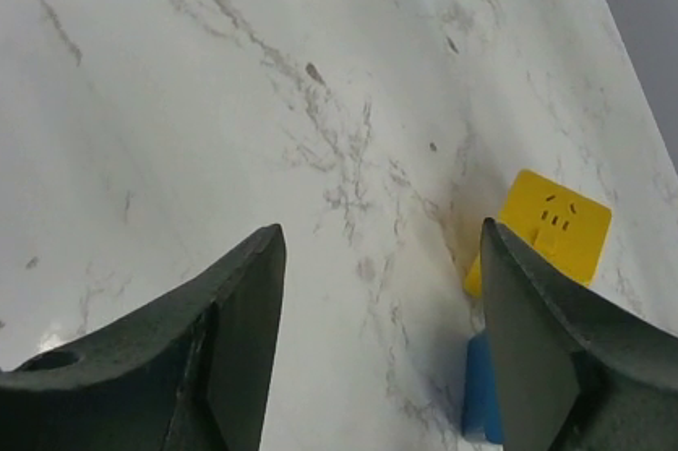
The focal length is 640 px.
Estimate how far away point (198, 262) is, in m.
0.268
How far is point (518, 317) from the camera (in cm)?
10.7
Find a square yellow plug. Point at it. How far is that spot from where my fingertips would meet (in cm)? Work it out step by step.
Where the fingertips would meet: pixel (380, 241), depth ≈ 14.9 cm
Square yellow plug: pixel (557, 219), depth ≈ 35.6 cm
Forward = object depth - fingertip depth = 35.6 - 14.9 = 20.7 cm
Right of the fingertips ≈ 9.7 cm
Down from the fingertips ≈ 1.4 cm
Total distance = √(forward² + right² + down²) = √(20.7² + 9.7² + 1.4²) = 22.9 cm
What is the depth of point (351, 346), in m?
0.315
